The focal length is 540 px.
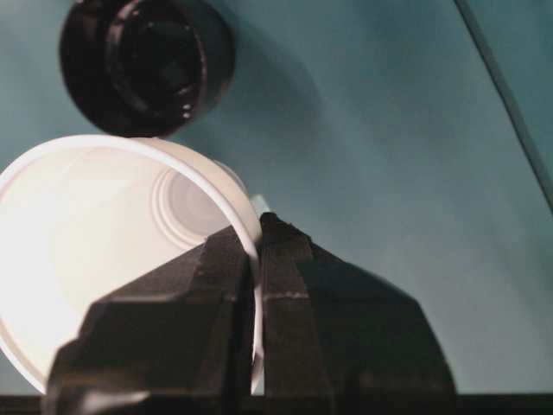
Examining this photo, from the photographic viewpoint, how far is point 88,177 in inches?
5.54

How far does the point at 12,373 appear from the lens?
0.41 m

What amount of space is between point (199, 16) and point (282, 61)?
6.2 centimetres

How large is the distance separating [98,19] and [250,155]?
0.11m

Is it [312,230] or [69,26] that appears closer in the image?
[69,26]

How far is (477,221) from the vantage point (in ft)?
1.04

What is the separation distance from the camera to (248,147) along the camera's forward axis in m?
0.32

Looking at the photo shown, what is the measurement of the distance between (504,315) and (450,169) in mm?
101

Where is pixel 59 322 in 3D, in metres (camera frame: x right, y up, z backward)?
(-0.061, -0.024, -0.143)

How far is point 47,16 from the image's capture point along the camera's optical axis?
1.028ft

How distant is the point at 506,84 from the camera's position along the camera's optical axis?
29.0 cm

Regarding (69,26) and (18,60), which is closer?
(69,26)

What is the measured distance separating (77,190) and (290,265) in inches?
3.14

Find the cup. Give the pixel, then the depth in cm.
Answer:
[96, 243], 15.2 cm

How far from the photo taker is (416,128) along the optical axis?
30.4cm

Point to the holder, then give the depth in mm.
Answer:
(148, 65), 302 mm

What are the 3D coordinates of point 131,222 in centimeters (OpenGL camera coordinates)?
(-4.6, 0.3, -15.8)

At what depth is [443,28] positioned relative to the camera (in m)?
0.28

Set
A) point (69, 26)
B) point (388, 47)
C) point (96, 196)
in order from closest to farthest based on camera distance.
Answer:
point (96, 196) → point (69, 26) → point (388, 47)
